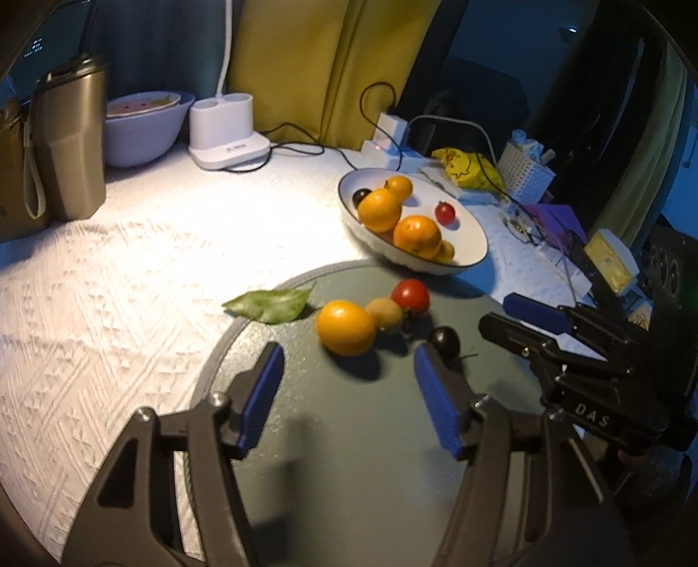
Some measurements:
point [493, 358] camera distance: 197 mm
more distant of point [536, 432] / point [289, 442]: point [289, 442]
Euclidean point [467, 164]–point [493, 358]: 316 mm
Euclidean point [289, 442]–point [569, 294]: 432 mm
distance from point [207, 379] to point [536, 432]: 158 mm
